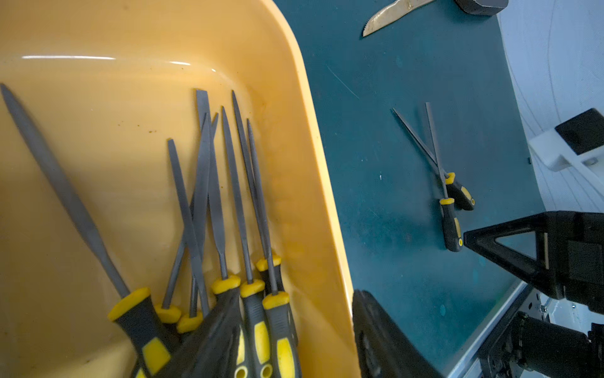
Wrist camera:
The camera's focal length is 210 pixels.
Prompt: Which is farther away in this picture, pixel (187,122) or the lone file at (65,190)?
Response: Pixel (187,122)

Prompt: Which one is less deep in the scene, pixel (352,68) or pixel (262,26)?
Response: Pixel (262,26)

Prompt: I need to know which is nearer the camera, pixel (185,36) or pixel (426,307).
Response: Pixel (185,36)

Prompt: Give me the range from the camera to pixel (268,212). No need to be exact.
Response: About 6 in

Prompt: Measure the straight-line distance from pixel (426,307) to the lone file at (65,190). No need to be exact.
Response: About 12 in

